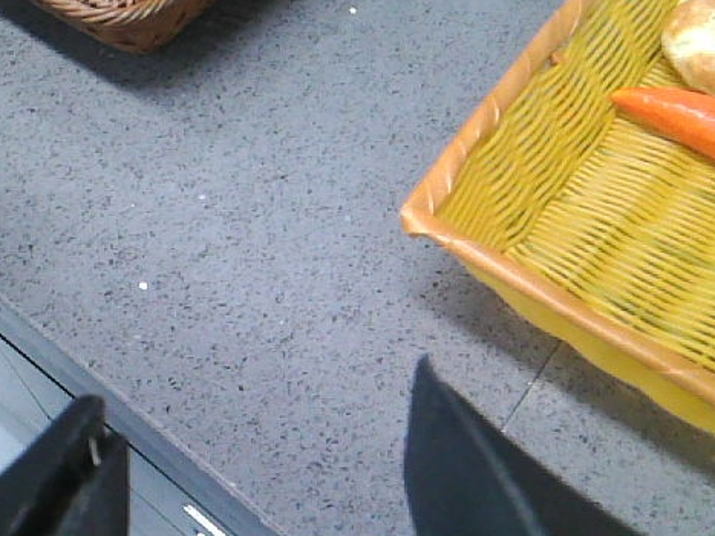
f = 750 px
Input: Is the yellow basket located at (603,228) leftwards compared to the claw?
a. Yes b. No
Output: b
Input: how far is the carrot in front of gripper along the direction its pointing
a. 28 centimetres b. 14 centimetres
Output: a
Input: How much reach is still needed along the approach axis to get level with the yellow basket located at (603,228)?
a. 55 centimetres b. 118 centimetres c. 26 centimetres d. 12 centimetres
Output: c
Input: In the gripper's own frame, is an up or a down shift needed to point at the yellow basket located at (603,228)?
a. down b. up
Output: a
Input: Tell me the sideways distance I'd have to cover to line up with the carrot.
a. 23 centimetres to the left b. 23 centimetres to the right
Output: b
